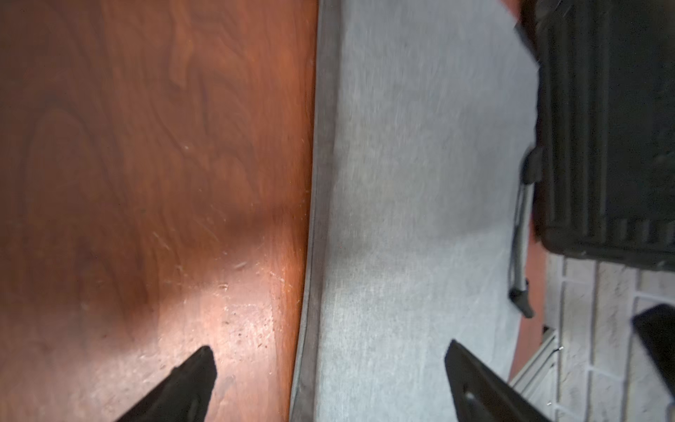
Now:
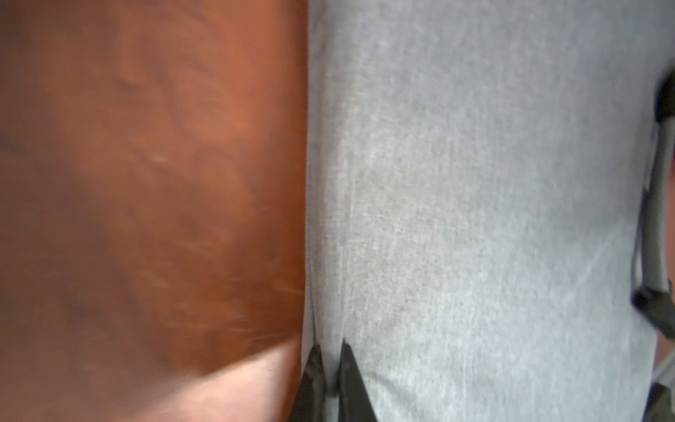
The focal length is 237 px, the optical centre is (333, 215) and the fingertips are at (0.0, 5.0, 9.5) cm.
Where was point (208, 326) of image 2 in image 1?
[195, 287]
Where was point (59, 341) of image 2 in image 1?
[66, 278]
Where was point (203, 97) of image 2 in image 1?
[229, 109]
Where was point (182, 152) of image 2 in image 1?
[205, 146]
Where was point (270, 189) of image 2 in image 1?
[266, 189]
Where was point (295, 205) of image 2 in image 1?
[281, 205]
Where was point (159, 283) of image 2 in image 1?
[164, 245]
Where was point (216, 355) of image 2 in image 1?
[197, 312]
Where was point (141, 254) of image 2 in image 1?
[156, 218]
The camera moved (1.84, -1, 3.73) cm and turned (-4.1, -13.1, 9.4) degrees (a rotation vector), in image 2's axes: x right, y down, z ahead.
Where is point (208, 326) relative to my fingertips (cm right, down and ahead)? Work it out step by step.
Same point in image 1: (195, 287)
Lens distortion: small
Without the rotation = (195, 287) rotated by (4.1, 13.1, -9.4) degrees = (272, 278)
Parallax in x = 272 - 208 = 64 px
Pixels from centre = 272 - 333 = -61 px
Depth = (focal length · move right - pixels from centre · move ahead) / parallax = (237 · 1.84 - (-61) · 3.73) / 64 = (436.08 - (-227.53)) / 64 = 663.61 / 64 = 10.4 cm
Right of the camera ≈ -5.5 cm
Down from the camera ≈ 4.6 cm
Offset = (right, down, depth) - fingertips = (-5.5, 4.6, 10.4) - (0.0, 5.0, 9.5) = (-5.5, -0.4, 0.9) cm
Would closing now pinch that exact spot? no
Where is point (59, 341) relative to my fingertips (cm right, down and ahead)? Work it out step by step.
Same point in image 1: (66, 278)
Lens distortion: small
Without the rotation = (66, 278) rotated by (4.1, 13.1, -9.4) degrees = (177, 281)
Parallax in x = 177 - 59 = 118 px
Pixels from centre = 177 - 333 = -156 px
Depth = (focal length · move right - pixels from centre · move ahead) / parallax = (237 · 1.84 - (-156) · 3.73) / 118 = (436.08 - (-581.88)) / 118 = 1017.96 / 118 = 8.6 cm
Right of the camera ≈ -10.1 cm
Down from the camera ≈ 4.3 cm
Offset = (right, down, depth) - fingertips = (-10.1, 4.3, 8.6) - (0.0, 5.0, 9.5) = (-10.1, -0.7, -0.9) cm
Would closing now pinch that exact spot? no
